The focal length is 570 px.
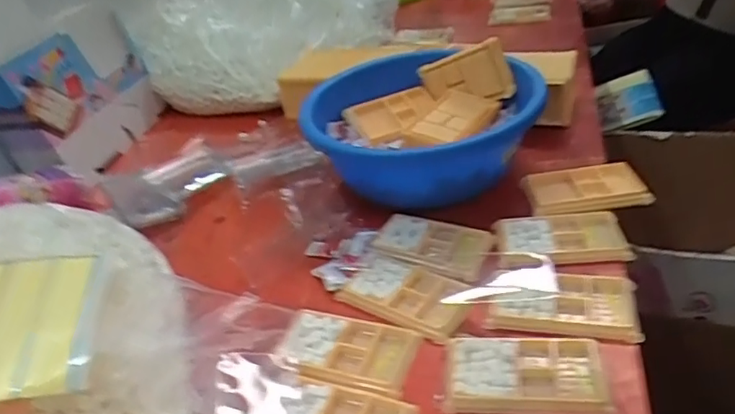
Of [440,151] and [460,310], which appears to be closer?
[460,310]

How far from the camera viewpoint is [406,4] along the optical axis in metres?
1.525

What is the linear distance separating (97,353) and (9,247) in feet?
0.728

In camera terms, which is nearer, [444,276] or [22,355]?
[22,355]

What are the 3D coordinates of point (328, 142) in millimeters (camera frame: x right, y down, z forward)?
(-46, -77, 683)

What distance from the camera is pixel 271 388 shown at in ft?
1.689

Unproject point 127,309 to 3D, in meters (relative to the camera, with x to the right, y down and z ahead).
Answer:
(-0.234, 0.100, 0.557)

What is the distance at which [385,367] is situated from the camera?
0.547 metres

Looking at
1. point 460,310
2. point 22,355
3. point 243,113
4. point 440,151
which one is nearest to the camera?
point 22,355

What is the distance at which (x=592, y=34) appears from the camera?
169.6cm

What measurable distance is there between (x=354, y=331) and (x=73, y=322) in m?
0.265

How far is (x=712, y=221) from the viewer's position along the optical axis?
1023mm

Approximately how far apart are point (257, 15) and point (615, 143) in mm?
759

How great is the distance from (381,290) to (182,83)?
2.242 feet

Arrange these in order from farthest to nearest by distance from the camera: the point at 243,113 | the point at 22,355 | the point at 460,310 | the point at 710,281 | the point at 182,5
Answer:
the point at 182,5 → the point at 243,113 → the point at 710,281 → the point at 460,310 → the point at 22,355

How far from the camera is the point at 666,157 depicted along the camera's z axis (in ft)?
3.304

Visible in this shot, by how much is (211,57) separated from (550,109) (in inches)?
25.14

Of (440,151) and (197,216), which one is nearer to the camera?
(440,151)

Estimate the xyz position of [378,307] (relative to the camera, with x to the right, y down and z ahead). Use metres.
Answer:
(0.012, 0.106, 0.603)

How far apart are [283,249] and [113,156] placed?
1.583ft

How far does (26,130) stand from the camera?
880 millimetres

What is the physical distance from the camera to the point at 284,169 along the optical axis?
858mm

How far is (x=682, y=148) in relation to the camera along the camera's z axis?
3.296 feet
